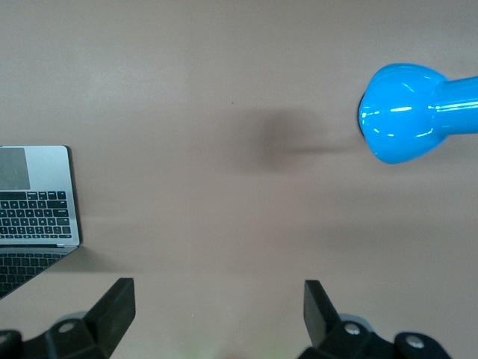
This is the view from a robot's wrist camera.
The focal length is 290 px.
**Question:** Work out how far the blue lamp is from the camera's viewpoint.
**Answer:** Around 301 millimetres.

**Question:** Does the end effector have to travel left to line up with the blue lamp?
**Answer:** no

